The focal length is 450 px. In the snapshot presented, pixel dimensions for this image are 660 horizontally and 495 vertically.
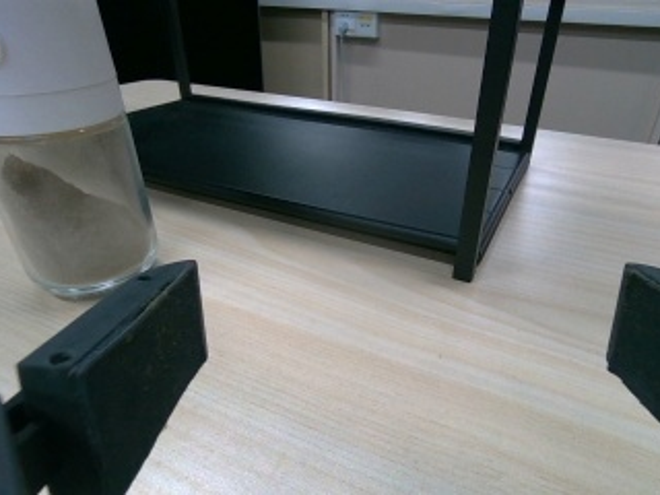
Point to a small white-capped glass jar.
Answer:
(50, 163)

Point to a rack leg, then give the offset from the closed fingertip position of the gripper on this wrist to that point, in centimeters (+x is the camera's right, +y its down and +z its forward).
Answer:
[479, 155], offset (6.2, -5.5, 12.1)

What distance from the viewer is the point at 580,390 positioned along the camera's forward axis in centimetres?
19.5

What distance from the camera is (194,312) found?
0.289 feet

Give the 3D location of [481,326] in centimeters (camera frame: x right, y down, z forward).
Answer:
(8.1, 4.2, 23.4)

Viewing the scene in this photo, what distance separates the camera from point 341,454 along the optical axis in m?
0.170

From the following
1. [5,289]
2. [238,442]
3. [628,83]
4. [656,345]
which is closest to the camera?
[656,345]

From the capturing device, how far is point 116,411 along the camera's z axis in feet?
0.209

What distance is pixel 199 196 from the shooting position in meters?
0.384

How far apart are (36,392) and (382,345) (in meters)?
0.178

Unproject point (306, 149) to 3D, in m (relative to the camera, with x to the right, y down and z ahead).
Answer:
(-0.023, -0.100, 0.460)

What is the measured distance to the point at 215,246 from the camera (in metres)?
0.309

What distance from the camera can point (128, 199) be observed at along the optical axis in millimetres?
243

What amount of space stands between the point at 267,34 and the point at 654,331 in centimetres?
170.5

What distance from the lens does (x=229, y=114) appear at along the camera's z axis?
1.884 ft

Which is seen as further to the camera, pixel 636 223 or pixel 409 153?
pixel 409 153

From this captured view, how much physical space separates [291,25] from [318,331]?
4.976ft

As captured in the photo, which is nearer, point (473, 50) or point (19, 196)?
point (19, 196)

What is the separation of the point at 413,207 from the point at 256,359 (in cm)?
17.9
